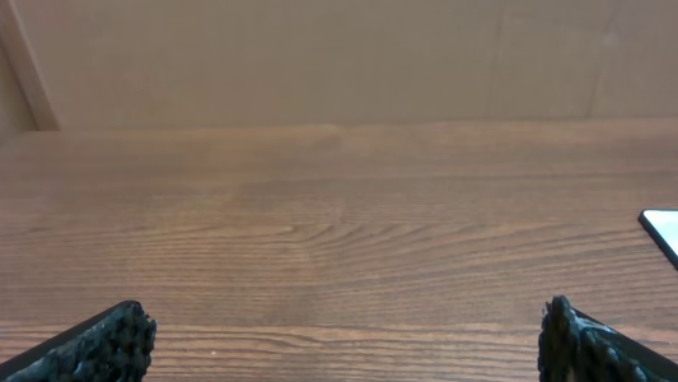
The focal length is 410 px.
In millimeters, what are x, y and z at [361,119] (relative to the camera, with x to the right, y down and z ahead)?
(35, -109, 624)

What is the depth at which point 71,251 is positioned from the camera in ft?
1.323

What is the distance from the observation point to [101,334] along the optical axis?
8.0 cm

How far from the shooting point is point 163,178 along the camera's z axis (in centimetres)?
51.6

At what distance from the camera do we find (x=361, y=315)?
312 millimetres

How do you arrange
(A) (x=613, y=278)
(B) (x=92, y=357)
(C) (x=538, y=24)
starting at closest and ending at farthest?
(B) (x=92, y=357) < (A) (x=613, y=278) < (C) (x=538, y=24)

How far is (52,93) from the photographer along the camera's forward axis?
640mm

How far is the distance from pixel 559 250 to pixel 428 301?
0.438 ft

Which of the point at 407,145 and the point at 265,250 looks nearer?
the point at 265,250

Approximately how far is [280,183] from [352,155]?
0.105 m

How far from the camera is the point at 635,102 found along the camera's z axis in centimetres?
58.0

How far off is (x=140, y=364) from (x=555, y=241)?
363 mm

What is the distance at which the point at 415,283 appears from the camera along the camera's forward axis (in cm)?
33.6

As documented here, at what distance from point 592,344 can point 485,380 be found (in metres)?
0.208

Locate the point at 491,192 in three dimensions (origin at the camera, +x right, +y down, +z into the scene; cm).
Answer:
(16.4, 0.2, 43.9)

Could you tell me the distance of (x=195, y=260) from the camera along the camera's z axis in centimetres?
37.9

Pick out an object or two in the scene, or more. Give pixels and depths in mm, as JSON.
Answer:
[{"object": "brown cardboard wall", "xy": [350, 36], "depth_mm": 561}]

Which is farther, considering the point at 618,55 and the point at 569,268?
the point at 618,55
